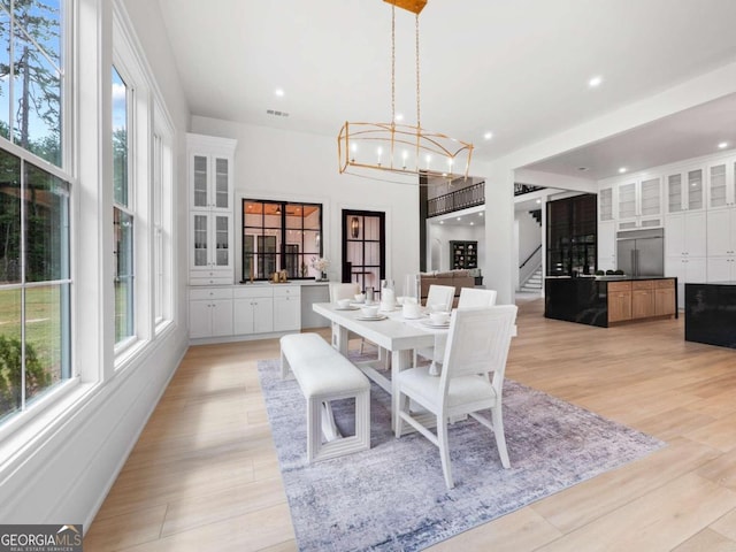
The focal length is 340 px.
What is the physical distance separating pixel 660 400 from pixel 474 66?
3.86 meters

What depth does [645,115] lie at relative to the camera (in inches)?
185

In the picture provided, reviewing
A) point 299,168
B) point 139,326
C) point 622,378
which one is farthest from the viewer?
point 299,168

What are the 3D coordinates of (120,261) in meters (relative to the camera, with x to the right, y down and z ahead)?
(-1.72, -0.10, 2.36)

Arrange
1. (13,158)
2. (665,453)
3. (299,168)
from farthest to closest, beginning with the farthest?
(299,168), (665,453), (13,158)

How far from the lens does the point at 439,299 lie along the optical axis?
3.50 meters

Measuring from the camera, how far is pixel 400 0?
2.82m

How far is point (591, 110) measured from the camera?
198 inches

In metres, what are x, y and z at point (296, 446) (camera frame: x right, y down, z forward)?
(-0.45, 1.07, 2.13)

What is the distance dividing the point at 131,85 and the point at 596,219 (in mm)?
10738

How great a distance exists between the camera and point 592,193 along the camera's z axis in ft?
30.8

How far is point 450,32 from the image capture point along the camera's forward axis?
3.39m

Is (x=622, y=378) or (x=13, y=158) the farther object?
(x=622, y=378)

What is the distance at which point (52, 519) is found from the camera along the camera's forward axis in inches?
46.4

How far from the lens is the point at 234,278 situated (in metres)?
5.26

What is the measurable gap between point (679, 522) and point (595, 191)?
9.81m

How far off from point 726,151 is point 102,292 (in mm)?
10343

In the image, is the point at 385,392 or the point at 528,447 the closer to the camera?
the point at 528,447

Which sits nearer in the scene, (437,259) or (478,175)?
(478,175)

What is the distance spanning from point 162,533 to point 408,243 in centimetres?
596

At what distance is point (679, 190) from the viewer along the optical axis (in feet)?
25.3

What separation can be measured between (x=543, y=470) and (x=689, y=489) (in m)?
0.67

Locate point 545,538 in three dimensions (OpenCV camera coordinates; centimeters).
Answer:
(74, 109, 141)
